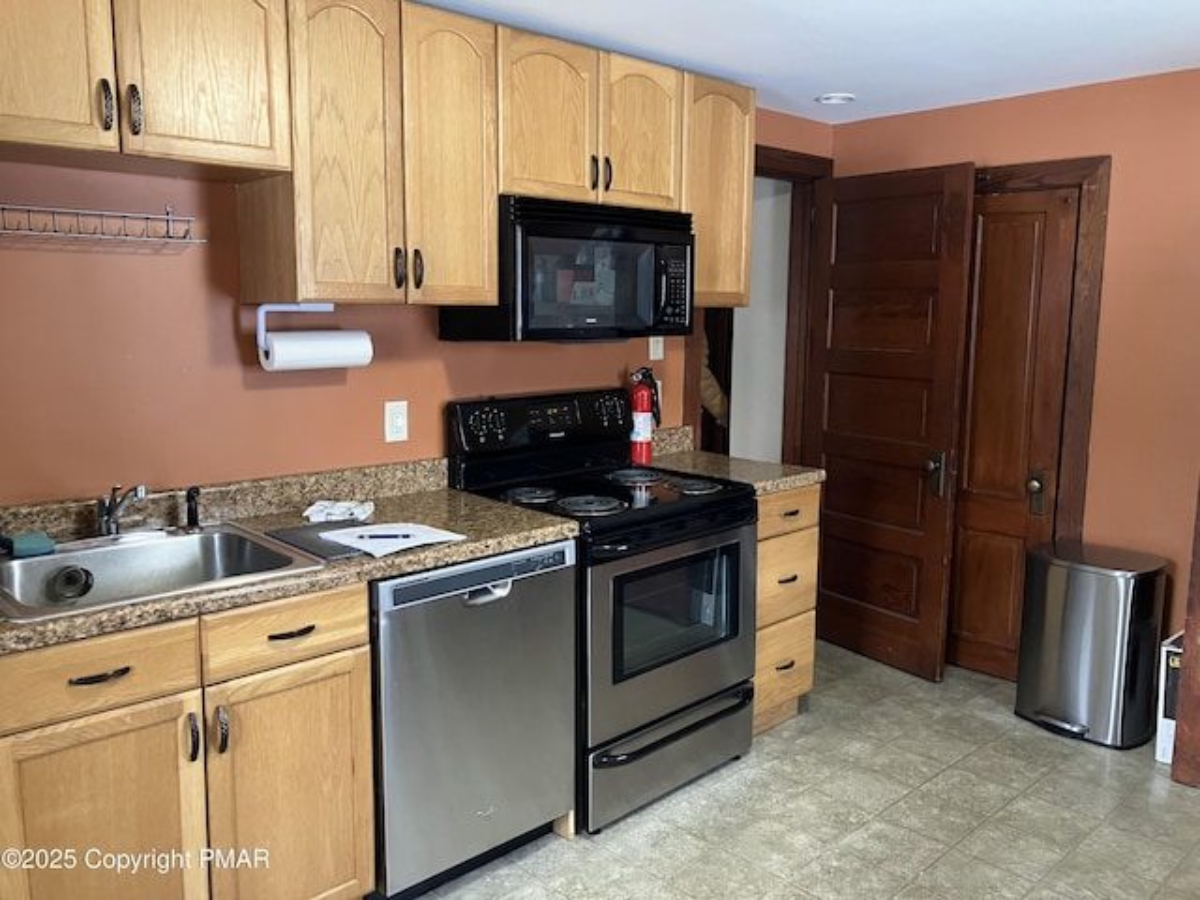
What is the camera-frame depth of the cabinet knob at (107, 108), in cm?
197.2
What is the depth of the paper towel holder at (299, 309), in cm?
252.9
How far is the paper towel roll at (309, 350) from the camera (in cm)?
252.1
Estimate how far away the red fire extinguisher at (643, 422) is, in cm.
341.0
